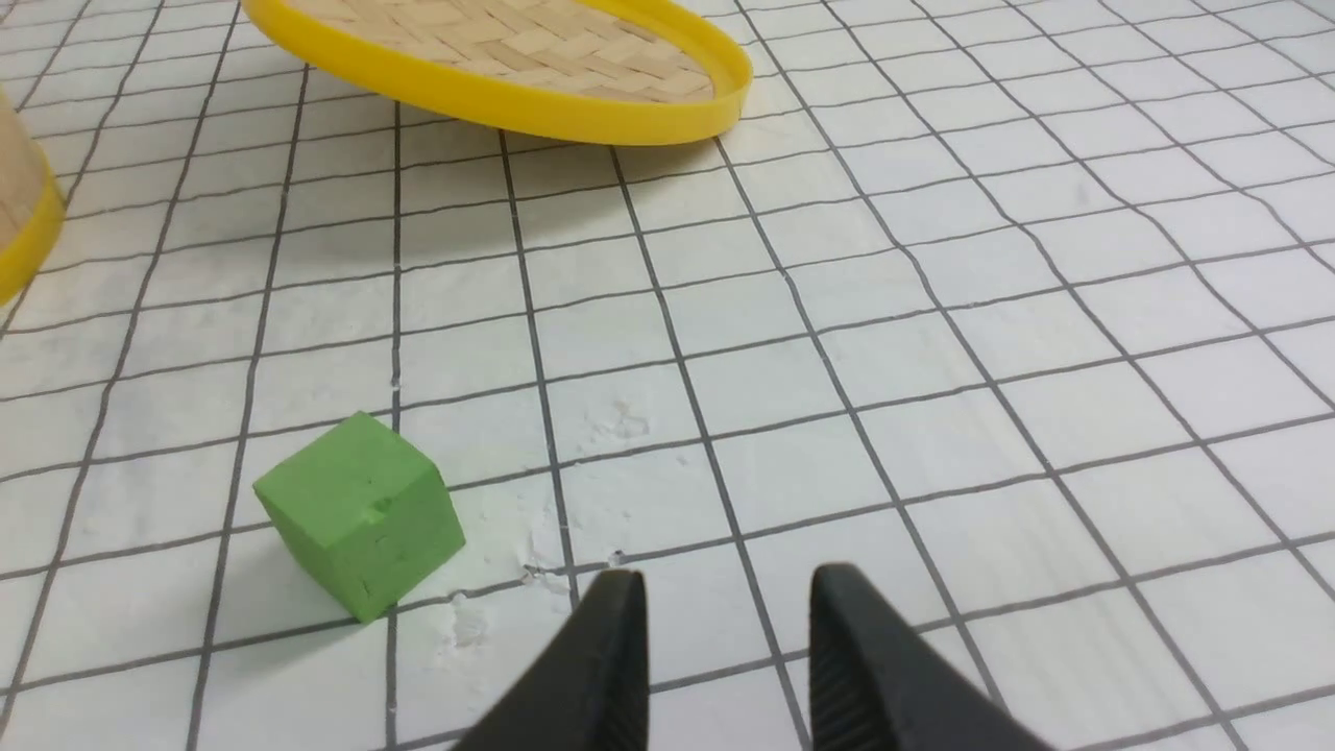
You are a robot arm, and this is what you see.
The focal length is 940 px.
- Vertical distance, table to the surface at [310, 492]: 3.5 cm
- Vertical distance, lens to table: 21.4 cm
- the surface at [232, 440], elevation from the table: 0.0 cm
